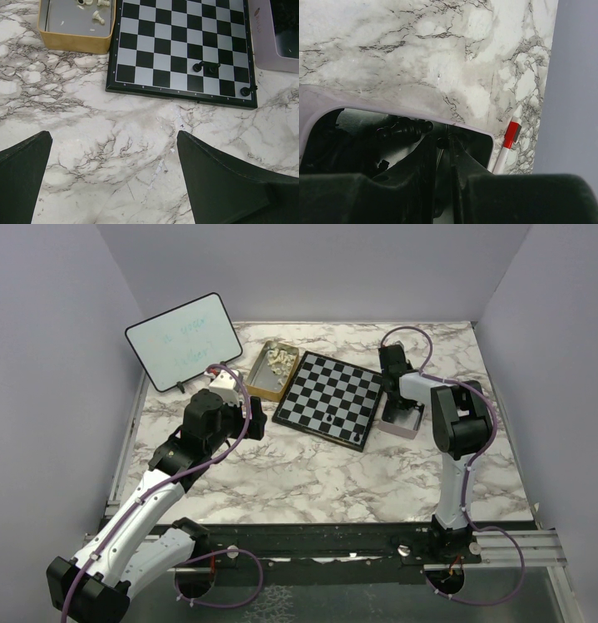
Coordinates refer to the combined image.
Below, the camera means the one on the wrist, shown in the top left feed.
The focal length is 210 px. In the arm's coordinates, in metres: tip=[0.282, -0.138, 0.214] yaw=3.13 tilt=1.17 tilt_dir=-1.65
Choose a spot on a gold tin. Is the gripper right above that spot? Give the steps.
Gold tin: pixel (75, 41)
Going straight down, the gripper lands at: (98, 157)
Gap right in the picture ≈ -0.044 m
Gap up in the picture ≈ 0.180 m
Picture right, in the arm's axes = (cos(yaw), sin(yaw)) = (cos(3.13), sin(3.13)) = (-1.000, 0.012)
Picture up, in the arm's axes = (-sin(yaw), cos(yaw)) = (-0.012, -1.000)
Move = gap right × picture right + gap up × picture up = -0.044 × (-1.000, 0.012) + 0.180 × (-0.012, -1.000) = (0.042, -0.181) m
New position = tip + move = (0.282, -0.138) + (0.042, -0.181) = (0.324, -0.319) m
Distance to move = √(0.042² + (-0.181)²) = 0.186 m
Lined up (within 0.02 m)? 0.186 ≥ 0.02, so no
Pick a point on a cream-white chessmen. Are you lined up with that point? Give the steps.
Cream-white chessmen: pixel (98, 17)
Going straight down, the gripper lands at: (98, 157)
Gap right in the picture ≈ -0.009 m
Gap up in the picture ≈ 0.246 m
Picture right, in the arm's axes = (cos(yaw), sin(yaw)) = (cos(3.13), sin(3.13)) = (-1.000, 0.012)
Picture up, in the arm's axes = (-sin(yaw), cos(yaw)) = (-0.012, -1.000)
Move = gap right × picture right + gap up × picture up = -0.009 × (-1.000, 0.012) + 0.246 × (-0.012, -1.000) = (0.006, -0.246) m
New position = tip + move = (0.282, -0.138) + (0.006, -0.246) = (0.288, -0.384) m
Distance to move = √(0.006² + (-0.246)²) = 0.246 m
Lined up (within 0.02 m)? 0.246 ≥ 0.02, so no
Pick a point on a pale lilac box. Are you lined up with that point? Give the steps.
Pale lilac box: pixel (286, 64)
Going straight down, the gripper lands at: (98, 157)
Gap right in the picture ≈ 0.355 m
Gap up in the picture ≈ 0.172 m
Picture right, in the arm's axes = (cos(yaw), sin(yaw)) = (cos(3.13), sin(3.13)) = (-1.000, 0.012)
Picture up, in the arm's axes = (-sin(yaw), cos(yaw)) = (-0.012, -1.000)
Move = gap right × picture right + gap up × picture up = 0.355 × (-1.000, 0.012) + 0.172 × (-0.012, -1.000) = (-0.357, -0.168) m
New position = tip + move = (0.282, -0.138) + (-0.357, -0.168) = (-0.075, -0.306) m
Distance to move = √((-0.357)² + (-0.168)²) = 0.395 m
Lined up (within 0.02 m)? 0.395 ≥ 0.02, so no
